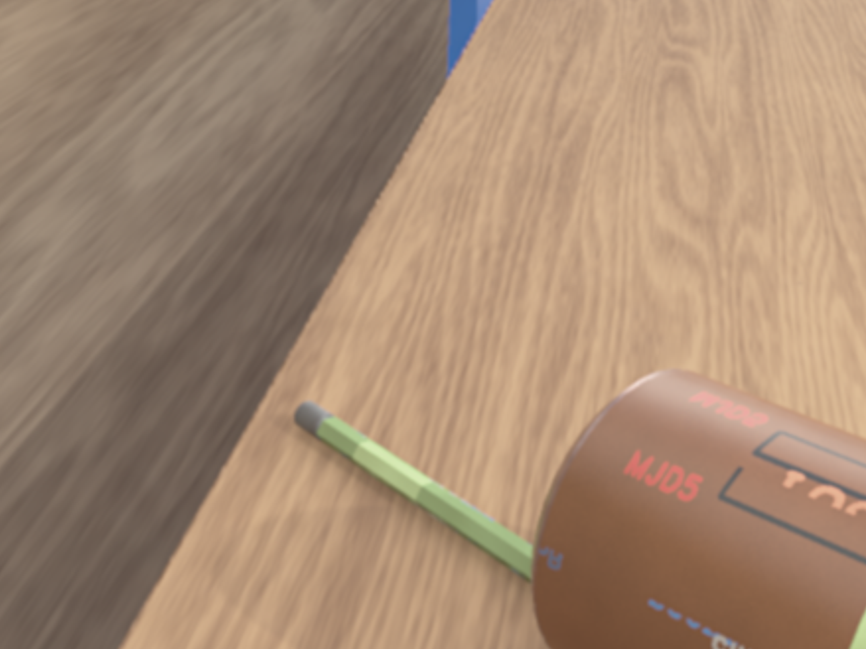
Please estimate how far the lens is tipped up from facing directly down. 67°.
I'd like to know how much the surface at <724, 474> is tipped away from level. 30°.
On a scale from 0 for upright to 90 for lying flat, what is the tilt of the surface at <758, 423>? 89°.
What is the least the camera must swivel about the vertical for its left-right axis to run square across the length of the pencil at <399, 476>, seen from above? 38°.
